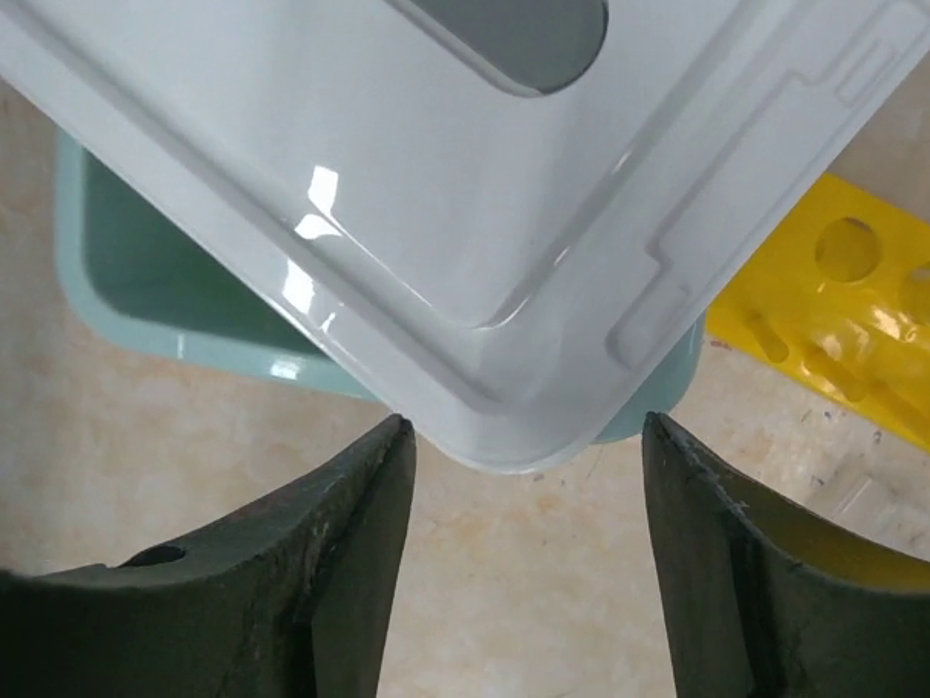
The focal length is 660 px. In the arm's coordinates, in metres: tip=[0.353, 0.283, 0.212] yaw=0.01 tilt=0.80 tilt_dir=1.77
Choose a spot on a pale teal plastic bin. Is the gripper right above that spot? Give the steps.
Pale teal plastic bin: at (152, 291)
Going straight down, the gripper lands at: (549, 405)
Error right in the image ≈ -0.152 m
Error up in the image ≈ 0.028 m
Image right, in the arm's axes = (cos(yaw), sin(yaw)) = (cos(0.01), sin(0.01)) = (1.000, 0.010)
Image up, in the arm's axes = (-sin(yaw), cos(yaw)) = (-0.010, 1.000)
Move = error right * image right + error up * image up = -0.152 * (1.000, 0.010) + 0.028 * (-0.010, 1.000) = (-0.152, 0.026) m
Goal = tip + move = (0.353, 0.283) + (-0.152, 0.026) = (0.201, 0.309) m
Length of the move = sqrt((-0.152)^2 + 0.026^2) = 0.154 m
Lined up (within 0.02 m)? 0.154 >= 0.02, so no
